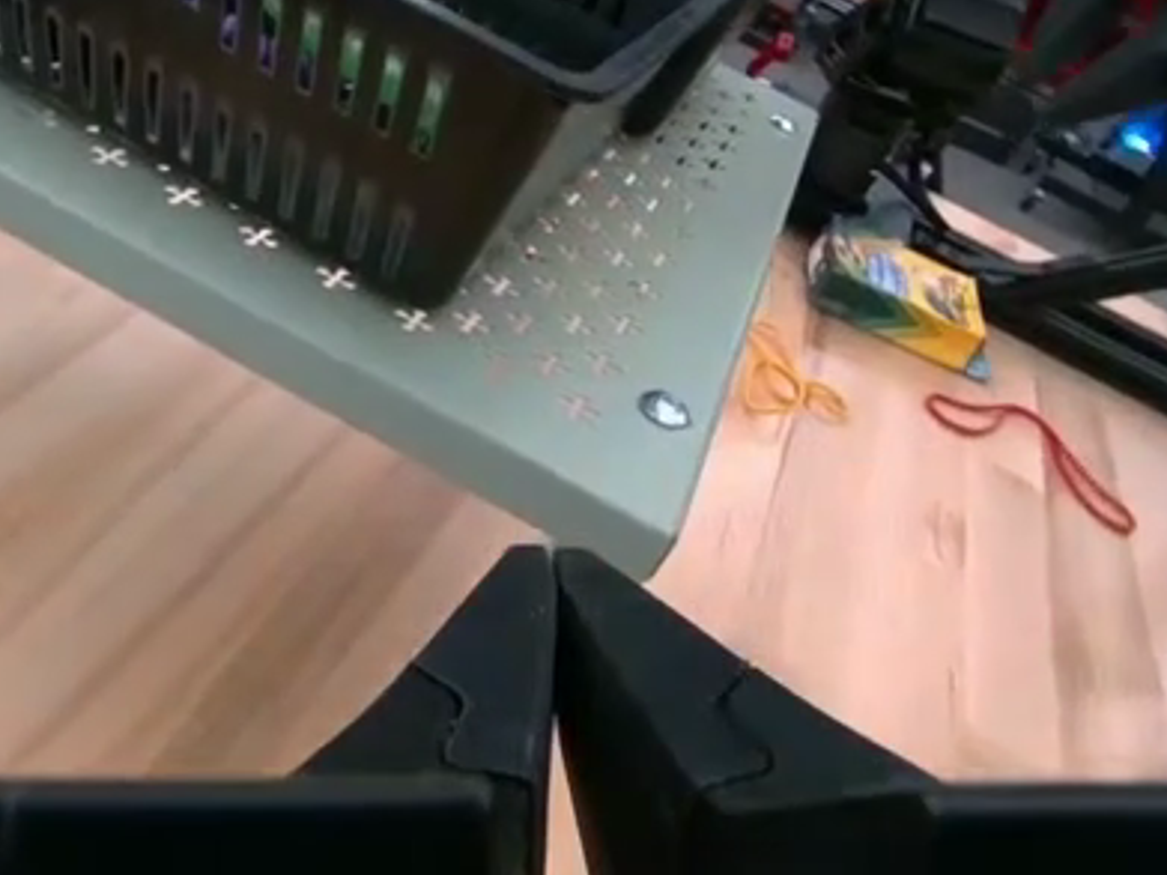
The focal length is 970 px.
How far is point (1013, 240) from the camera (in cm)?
72.5
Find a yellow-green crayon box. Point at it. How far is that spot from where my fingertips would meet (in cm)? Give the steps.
Where the fingertips would meet: at (557, 599), depth ≈ 11.0 cm
Yellow-green crayon box: at (881, 285), depth ≈ 55.2 cm
Forward = object depth - fingertip depth = 55.2 - 11.0 = 44.2 cm
Right of the fingertips ≈ 22.7 cm
Down from the fingertips ≈ -10.2 cm
Straight-line distance = √(forward² + right² + down²) = √(44.2² + 22.7² + (-10.2)²) = 50.7 cm
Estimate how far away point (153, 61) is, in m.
0.160
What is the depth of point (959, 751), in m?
0.347
